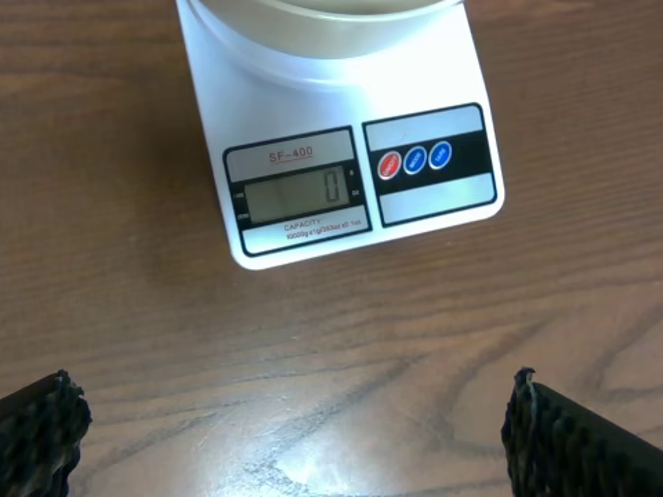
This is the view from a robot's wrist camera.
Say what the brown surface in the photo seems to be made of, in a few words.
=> Wood with visible grain
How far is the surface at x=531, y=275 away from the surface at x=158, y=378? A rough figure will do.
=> 21 cm or so.
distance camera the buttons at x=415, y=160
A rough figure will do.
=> Approximately 24 cm.
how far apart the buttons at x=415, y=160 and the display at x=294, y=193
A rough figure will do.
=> About 7 cm apart.
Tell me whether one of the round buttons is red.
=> Yes, one of the round buttons is red.
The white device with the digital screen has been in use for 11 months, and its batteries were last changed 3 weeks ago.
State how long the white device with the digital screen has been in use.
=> It has been in use for 11 months.
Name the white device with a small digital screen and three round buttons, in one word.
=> Scale
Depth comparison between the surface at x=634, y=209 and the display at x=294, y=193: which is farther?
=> The surface at x=634, y=209, by depth.
